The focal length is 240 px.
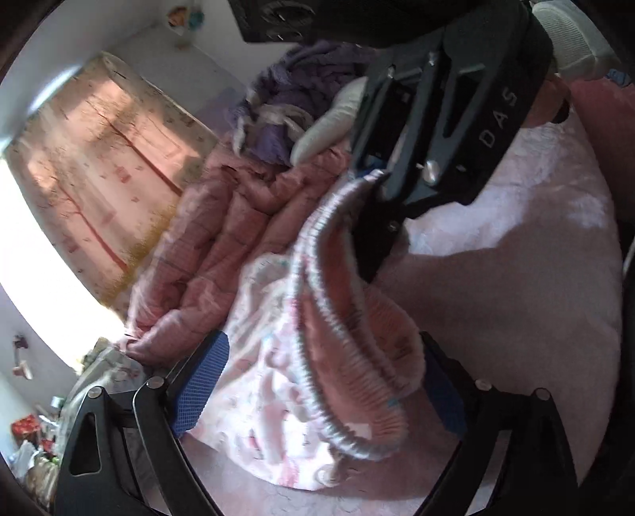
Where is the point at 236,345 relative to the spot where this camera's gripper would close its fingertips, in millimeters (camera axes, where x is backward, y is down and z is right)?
(-163, 70, -103)

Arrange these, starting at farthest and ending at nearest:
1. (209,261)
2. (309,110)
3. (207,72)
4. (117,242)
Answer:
(207,72), (117,242), (309,110), (209,261)

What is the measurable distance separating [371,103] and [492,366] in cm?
14.8

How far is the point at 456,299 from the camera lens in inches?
4.77

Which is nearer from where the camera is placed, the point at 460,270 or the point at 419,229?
the point at 460,270

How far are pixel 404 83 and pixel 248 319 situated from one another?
0.996 feet

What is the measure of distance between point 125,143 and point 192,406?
164.8 centimetres

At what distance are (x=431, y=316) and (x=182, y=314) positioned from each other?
1.437 feet

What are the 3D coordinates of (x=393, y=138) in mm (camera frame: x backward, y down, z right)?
(-118, -71, 43)

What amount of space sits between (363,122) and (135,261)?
1.395m

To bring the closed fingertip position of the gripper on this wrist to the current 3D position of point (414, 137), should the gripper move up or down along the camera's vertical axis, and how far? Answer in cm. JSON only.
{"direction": "up", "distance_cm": 7.5}

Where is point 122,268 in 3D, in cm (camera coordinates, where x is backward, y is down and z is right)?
(-104.6, 2.1, -108.7)

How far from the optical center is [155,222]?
1.124 meters

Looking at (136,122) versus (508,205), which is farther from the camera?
(136,122)

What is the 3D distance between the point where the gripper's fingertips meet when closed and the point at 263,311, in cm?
17.5

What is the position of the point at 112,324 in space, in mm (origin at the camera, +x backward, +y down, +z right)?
(-984, 331, -1142)

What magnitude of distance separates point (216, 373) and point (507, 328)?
14.0 cm

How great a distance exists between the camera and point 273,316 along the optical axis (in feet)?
0.880

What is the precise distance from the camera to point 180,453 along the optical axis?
0.143 feet

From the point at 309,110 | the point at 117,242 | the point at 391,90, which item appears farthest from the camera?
the point at 117,242

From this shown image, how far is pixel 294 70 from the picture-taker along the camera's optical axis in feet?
1.587

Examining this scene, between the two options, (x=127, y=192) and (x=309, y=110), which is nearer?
(x=309, y=110)

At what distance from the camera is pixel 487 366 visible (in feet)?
0.277

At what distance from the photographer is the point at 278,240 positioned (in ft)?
1.567

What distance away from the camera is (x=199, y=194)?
2.031ft

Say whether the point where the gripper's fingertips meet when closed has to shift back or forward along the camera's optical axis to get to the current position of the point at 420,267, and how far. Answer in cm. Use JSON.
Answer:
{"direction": "forward", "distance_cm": 3.0}

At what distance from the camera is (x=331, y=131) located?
1.657ft
